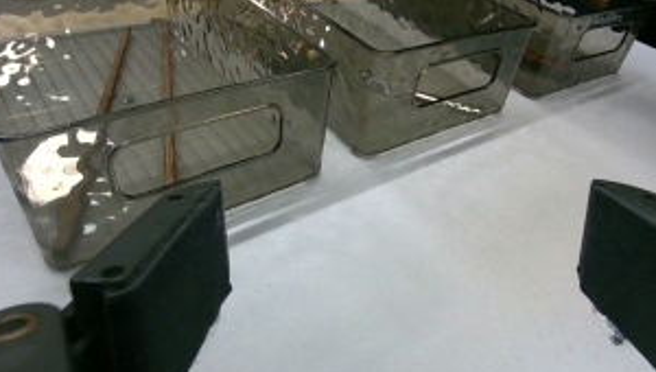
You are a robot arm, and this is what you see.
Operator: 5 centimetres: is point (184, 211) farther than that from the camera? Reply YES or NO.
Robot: YES
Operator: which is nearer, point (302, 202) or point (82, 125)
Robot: point (82, 125)
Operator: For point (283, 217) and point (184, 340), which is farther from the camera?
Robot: point (283, 217)
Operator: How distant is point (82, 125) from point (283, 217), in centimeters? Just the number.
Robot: 11.1
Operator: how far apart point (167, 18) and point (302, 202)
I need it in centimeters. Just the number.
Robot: 26.6
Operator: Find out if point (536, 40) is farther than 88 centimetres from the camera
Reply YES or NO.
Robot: NO
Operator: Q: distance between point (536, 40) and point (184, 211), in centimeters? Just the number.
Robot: 37.8
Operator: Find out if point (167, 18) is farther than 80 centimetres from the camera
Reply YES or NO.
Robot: NO
